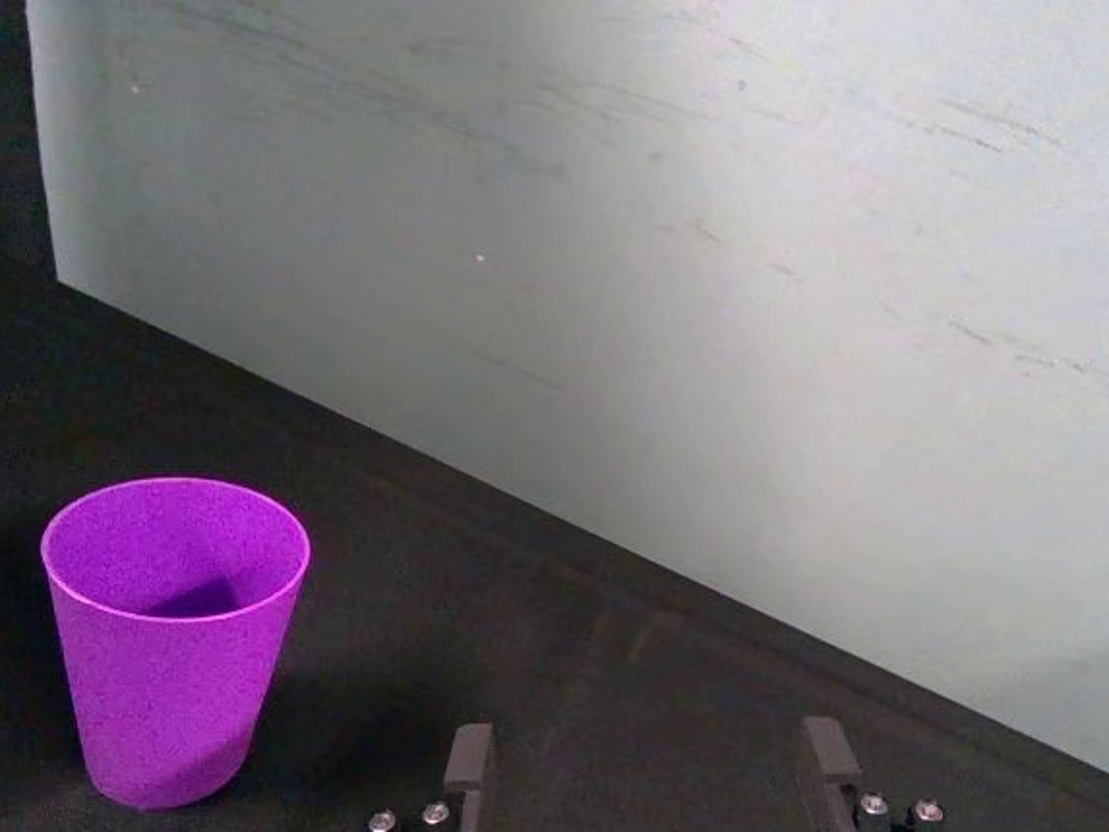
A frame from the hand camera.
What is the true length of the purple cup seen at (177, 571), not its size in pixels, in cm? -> Probably 10 cm.
